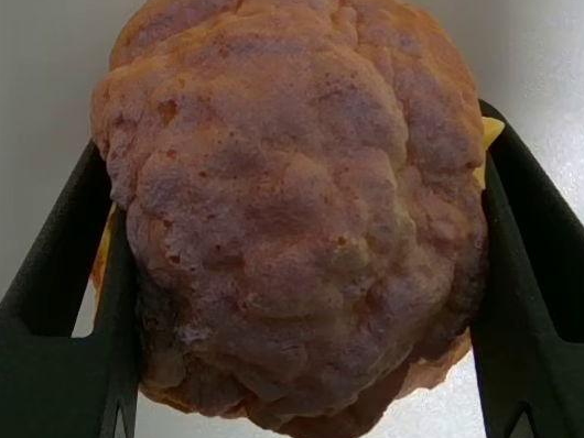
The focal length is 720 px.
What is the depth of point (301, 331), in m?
0.100
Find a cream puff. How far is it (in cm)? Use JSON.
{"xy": [293, 198], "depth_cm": 9.6}
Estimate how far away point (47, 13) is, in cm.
14.0
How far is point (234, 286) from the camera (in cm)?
9.9
